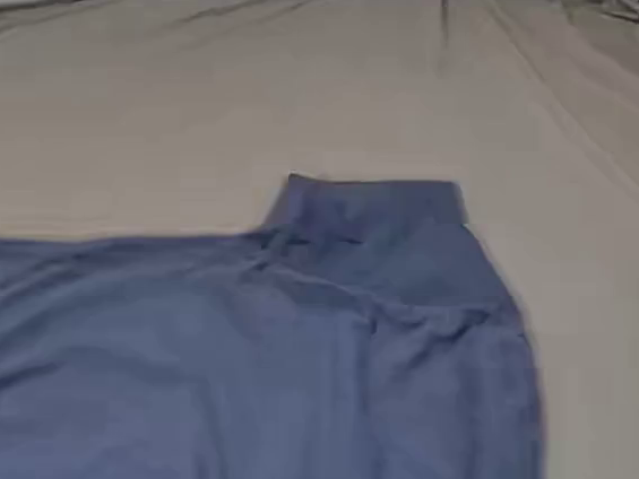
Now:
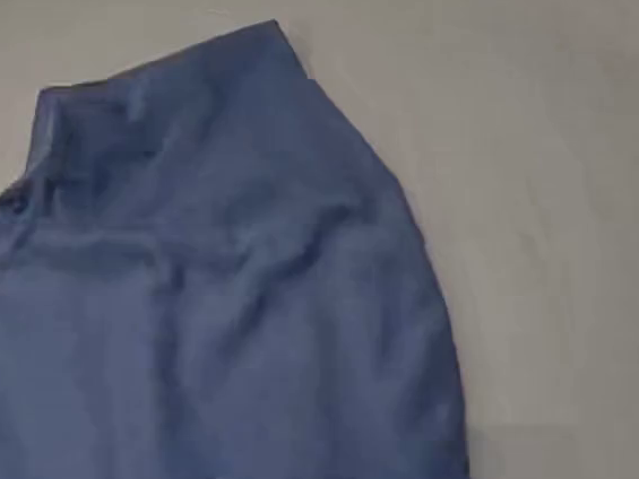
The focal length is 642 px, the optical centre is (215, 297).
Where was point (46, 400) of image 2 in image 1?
[272, 367]
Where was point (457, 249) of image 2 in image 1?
[549, 351]
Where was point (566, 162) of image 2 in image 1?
[621, 321]
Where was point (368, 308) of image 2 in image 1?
[492, 368]
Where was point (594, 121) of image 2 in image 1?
out of view
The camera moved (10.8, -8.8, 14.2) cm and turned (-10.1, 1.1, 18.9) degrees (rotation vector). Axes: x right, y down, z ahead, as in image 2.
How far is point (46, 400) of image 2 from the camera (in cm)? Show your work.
Same point in image 1: (272, 367)
Lens distortion: small
Without the rotation = (272, 367) rotated by (10.1, -1.1, -18.9) degrees = (261, 235)
Shift in x = 261 − 46 = 215 px
Pixels from centre = 261 − 215 = 46 px
Depth = (focal length × move right − pixels from centre × move ahead) ÷ shift = (642 × 10.8 − 46 × 14.2) ÷ 215 = (6933.6 − 653.2) ÷ 215 = 6280.4 ÷ 215 = 29.2 cm
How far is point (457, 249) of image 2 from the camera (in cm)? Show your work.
Same point in image 1: (549, 351)
Lens distortion: too large to triangulate
Depth by eye ≈ 26.1 cm
